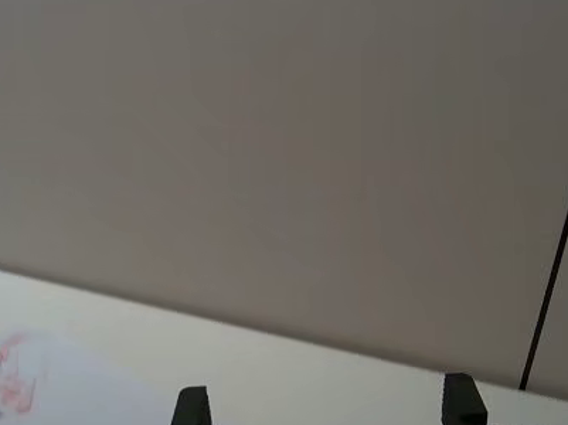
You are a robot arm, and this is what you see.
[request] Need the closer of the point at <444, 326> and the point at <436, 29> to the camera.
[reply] the point at <436, 29>
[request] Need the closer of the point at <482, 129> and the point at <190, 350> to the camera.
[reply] the point at <482, 129>
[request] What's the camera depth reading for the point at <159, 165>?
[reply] 48.1cm
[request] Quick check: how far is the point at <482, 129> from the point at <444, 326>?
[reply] 16.2cm
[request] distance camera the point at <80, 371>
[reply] 42.8cm
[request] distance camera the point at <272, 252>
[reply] 47.3cm
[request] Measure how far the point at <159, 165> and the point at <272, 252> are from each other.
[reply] 12.1cm
